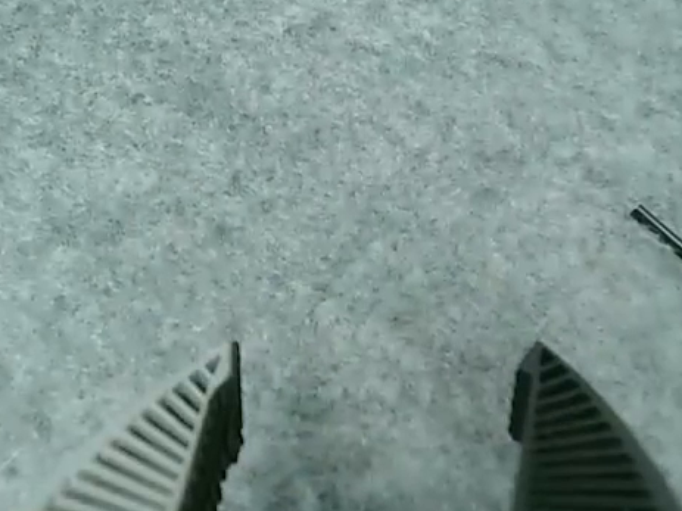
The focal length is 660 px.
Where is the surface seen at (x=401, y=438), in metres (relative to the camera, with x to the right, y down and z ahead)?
(0.015, 0.046, 0.170)

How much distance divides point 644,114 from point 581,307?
8.0 centimetres

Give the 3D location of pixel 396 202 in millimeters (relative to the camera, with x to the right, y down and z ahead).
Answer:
(17, -16, 197)

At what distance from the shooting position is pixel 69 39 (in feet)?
0.652

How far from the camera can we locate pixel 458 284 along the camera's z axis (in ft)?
0.625

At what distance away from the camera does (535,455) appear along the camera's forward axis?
0.090m

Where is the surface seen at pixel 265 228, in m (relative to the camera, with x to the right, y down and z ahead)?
(-0.021, -0.007, 0.186)

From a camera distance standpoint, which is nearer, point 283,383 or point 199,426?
point 199,426

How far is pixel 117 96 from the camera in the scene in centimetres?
19.4

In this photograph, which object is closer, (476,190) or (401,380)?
(401,380)

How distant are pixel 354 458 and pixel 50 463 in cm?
7.1

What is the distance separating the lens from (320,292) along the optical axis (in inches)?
7.14

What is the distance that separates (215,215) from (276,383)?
1.97 inches

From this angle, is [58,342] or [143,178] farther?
[143,178]

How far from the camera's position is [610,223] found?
209 millimetres

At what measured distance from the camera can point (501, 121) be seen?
0.216 meters

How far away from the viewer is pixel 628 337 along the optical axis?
19.4cm

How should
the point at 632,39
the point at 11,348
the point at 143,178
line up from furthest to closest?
1. the point at 632,39
2. the point at 143,178
3. the point at 11,348

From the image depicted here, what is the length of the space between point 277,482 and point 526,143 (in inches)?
5.08

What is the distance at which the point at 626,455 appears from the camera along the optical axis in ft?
0.294

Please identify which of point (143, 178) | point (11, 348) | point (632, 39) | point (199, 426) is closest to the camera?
point (199, 426)

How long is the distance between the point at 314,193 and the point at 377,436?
0.070 m
